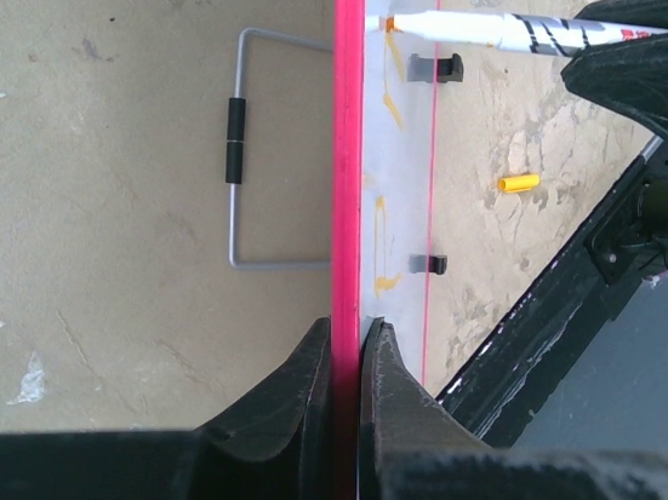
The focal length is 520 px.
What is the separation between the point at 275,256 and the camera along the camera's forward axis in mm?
367

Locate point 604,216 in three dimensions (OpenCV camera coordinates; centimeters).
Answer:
(28.7, -3.6, 52.7)

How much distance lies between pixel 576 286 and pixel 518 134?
0.179 meters

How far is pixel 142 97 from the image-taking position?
31.2 cm

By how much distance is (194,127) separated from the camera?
328mm

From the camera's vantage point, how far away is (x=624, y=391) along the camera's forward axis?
0.594 m

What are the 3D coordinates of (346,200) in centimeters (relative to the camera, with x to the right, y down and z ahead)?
(0.3, -1.0, 10.7)

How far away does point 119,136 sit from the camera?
1.019 ft

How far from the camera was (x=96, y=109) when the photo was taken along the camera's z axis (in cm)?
30.3

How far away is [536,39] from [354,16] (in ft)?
0.205

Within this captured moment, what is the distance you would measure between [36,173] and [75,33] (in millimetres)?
79

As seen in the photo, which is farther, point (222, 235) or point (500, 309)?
point (500, 309)

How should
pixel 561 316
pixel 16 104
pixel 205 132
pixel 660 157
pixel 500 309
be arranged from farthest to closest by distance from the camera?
1. pixel 660 157
2. pixel 561 316
3. pixel 500 309
4. pixel 205 132
5. pixel 16 104

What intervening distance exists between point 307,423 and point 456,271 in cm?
38.3

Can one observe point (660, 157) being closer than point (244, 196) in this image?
No

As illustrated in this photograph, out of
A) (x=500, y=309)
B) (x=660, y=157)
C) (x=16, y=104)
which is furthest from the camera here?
(x=660, y=157)

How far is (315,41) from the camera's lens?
0.353 meters

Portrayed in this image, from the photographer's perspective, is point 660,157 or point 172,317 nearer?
point 172,317

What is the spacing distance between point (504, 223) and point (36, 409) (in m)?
0.379

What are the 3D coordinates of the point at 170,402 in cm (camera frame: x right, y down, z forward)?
(-10.5, 9.9, 34.9)

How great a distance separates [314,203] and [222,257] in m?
0.074

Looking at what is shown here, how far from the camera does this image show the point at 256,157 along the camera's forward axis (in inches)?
13.76

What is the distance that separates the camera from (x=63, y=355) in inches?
12.44
